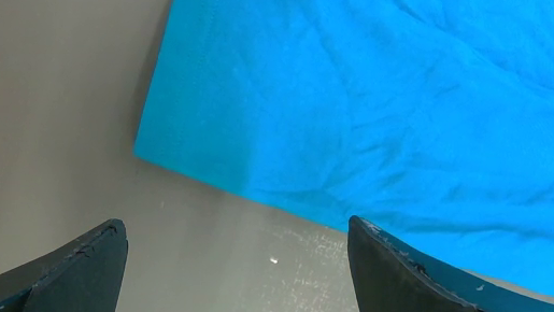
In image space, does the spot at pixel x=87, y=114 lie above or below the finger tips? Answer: Above.
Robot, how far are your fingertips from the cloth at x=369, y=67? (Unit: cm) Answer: Roughly 12.8 cm.
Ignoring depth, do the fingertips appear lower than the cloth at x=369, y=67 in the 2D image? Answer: Yes.
